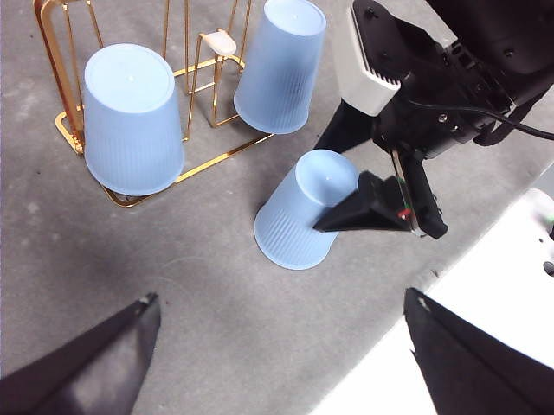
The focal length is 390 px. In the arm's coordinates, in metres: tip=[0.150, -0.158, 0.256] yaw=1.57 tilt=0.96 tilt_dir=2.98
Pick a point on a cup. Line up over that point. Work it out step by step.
Cup: at (303, 213)
Going straight down, the gripper lands at: (220, 403)
Offset right in the image ≈ 0.046 m
Offset up in the image ≈ 0.127 m
Image right, in the arm's axes = (cos(yaw), sin(yaw)) = (cos(1.57), sin(1.57)) = (0.001, 1.000)
Image up, in the arm's axes = (-sin(yaw), cos(yaw)) = (-1.000, 0.001)
Move = offset right × image right + offset up × image up = 0.046 × (0.001, 1.000) + 0.127 × (-1.000, 0.001) = (-0.127, 0.046) m
New position = tip + move = (0.150, -0.158) + (-0.127, 0.046) = (0.023, -0.112) m
Length of the move = √((-0.127)² + 0.046²) = 0.135 m
Already lined up (within 0.02 m)? 0.135 ≥ 0.02, so no
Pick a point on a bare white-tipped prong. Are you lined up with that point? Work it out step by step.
Bare white-tipped prong: at (218, 39)
Going straight down, the gripper lands at: (220, 403)
Offset right in the image ≈ -0.036 m
Offset up in the image ≈ 0.238 m
Image right, in the arm's axes = (cos(yaw), sin(yaw)) = (cos(1.57), sin(1.57)) = (0.001, 1.000)
Image up, in the arm's axes = (-sin(yaw), cos(yaw)) = (-1.000, 0.001)
Move = offset right × image right + offset up × image up = -0.036 × (0.001, 1.000) + 0.238 × (-1.000, 0.001) = (-0.238, -0.036) m
New position = tip + move = (0.150, -0.158) + (-0.238, -0.036) = (-0.088, -0.194) m
Length of the move = √((-0.238)² + (-0.036)²) = 0.241 m
Lined up (within 0.02 m)? 0.241 ≥ 0.02, so no
